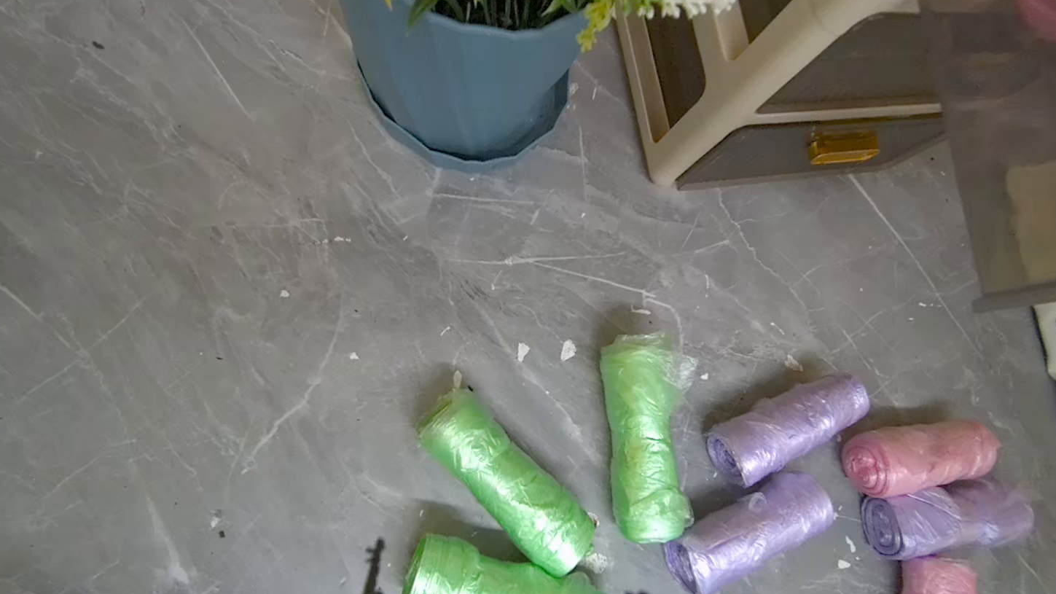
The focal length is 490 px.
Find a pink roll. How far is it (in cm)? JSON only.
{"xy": [911, 459], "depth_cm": 31.0}
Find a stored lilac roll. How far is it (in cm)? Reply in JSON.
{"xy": [789, 423], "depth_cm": 29.5}
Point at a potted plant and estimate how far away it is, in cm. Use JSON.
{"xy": [474, 4], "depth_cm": 18.5}
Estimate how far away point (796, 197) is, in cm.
36.2
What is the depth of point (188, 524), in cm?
24.7
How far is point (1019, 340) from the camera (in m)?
0.392
